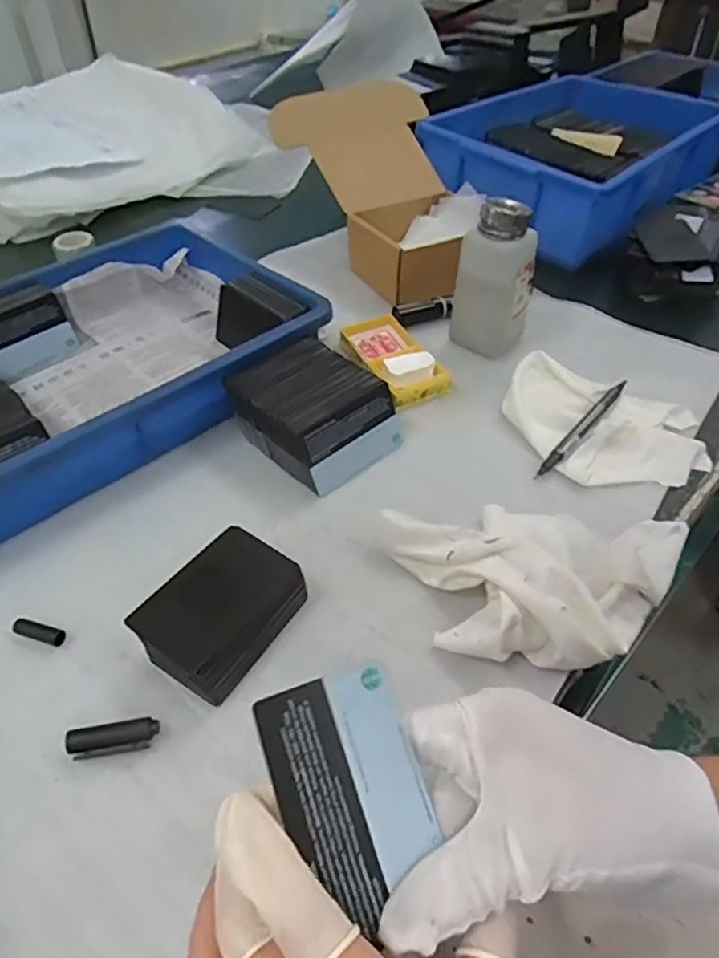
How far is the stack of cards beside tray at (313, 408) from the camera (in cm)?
47.5
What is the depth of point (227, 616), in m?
0.339
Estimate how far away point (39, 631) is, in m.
0.367
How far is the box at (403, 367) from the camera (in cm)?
54.7
